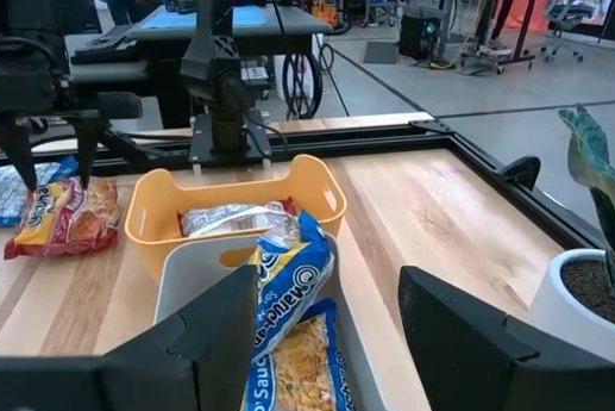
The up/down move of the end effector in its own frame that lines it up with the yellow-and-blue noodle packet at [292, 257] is 1.9 in down.
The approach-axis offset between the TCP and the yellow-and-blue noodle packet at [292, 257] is 4.3 in.
